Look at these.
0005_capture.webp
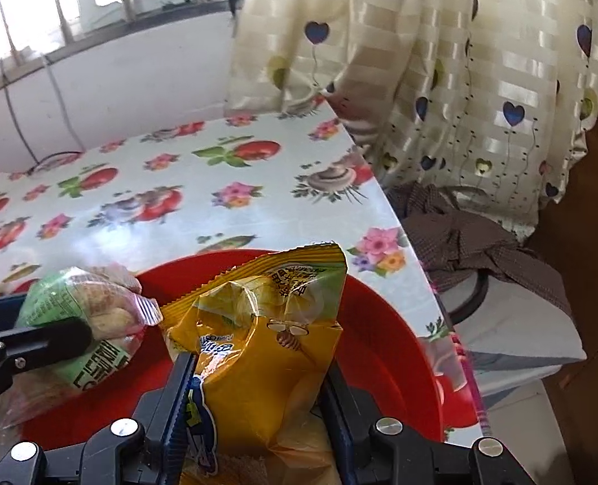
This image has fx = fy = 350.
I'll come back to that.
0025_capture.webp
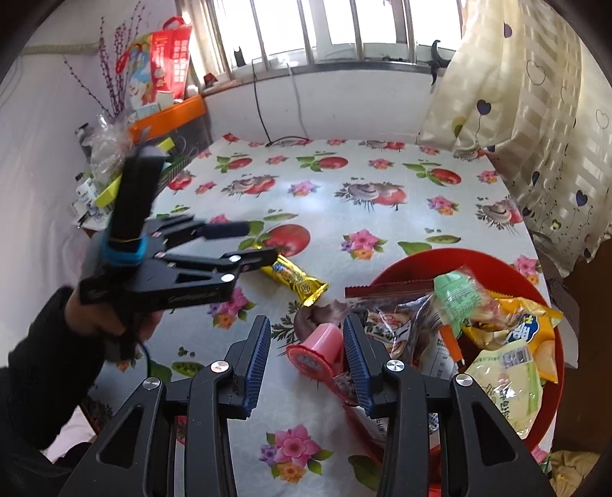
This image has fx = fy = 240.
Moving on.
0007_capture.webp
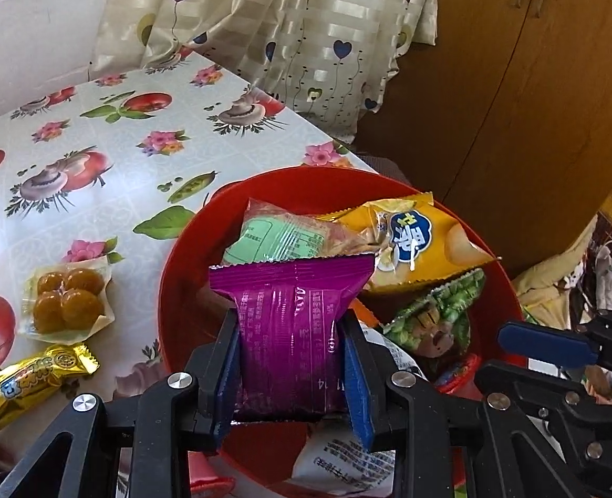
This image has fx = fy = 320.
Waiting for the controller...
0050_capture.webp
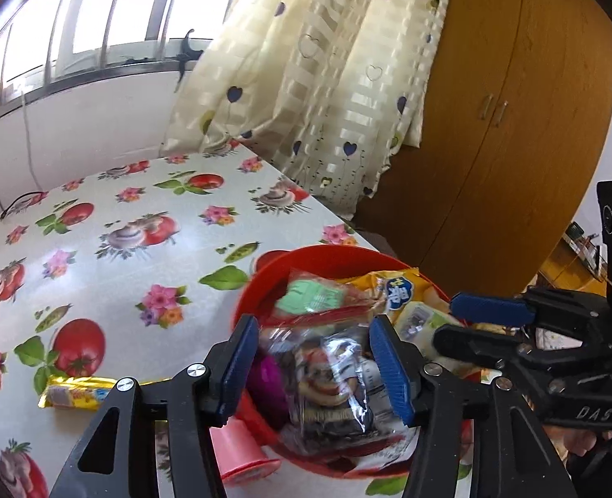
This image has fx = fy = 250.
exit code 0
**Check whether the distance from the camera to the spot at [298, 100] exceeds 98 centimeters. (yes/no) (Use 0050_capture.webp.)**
no

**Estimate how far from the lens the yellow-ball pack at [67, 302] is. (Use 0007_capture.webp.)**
15.5 centimeters

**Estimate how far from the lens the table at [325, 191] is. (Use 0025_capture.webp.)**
39.6 centimeters

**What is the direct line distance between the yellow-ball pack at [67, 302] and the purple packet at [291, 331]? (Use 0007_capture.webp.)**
15.0 centimeters

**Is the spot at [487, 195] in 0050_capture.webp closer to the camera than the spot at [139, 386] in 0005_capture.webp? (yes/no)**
no

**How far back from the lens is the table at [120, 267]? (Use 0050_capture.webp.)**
23.3 centimeters

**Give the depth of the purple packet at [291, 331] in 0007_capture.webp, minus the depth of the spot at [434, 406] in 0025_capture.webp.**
3.8 centimeters

